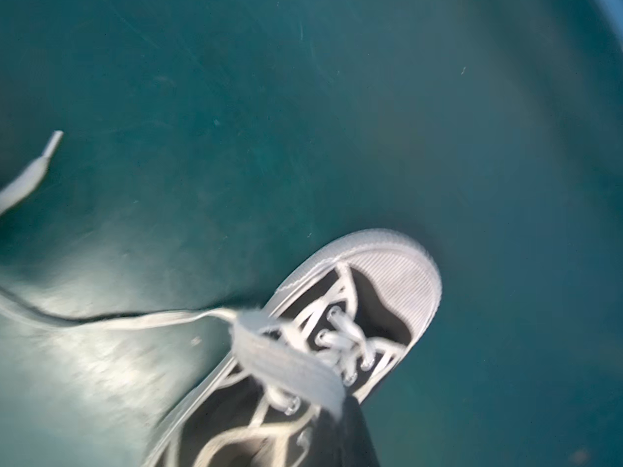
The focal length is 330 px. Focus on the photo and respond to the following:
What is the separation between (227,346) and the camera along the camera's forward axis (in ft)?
0.821

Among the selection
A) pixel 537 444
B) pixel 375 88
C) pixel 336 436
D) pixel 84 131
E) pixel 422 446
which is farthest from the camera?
pixel 537 444

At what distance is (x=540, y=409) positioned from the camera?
11.89 inches

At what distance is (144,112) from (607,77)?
41.0 centimetres

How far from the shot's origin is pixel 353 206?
0.261 m

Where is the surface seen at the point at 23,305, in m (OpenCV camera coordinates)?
(-0.183, 0.043, 0.228)

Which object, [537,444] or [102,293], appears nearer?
[102,293]

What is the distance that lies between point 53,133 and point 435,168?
0.900 ft

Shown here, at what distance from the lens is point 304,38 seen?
0.249 metres

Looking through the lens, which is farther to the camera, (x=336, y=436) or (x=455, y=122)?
(x=455, y=122)

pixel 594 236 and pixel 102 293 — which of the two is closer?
pixel 102 293

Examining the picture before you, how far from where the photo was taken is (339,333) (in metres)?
0.218

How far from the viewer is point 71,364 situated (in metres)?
0.234

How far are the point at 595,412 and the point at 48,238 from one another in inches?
19.11

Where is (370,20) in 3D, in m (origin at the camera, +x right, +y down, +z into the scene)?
(0.047, -0.158, 0.257)

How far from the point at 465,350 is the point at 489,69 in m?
0.230

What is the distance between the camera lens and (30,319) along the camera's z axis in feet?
0.751

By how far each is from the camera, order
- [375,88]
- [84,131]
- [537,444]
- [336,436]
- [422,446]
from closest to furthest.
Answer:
1. [336,436]
2. [84,131]
3. [375,88]
4. [422,446]
5. [537,444]

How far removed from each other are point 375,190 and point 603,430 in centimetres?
32.7

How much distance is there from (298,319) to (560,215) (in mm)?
263

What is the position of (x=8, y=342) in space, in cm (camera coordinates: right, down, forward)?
(-19.1, 6.4, 22.8)

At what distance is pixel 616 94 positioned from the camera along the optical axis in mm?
302

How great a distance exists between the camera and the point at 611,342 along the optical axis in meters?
0.314
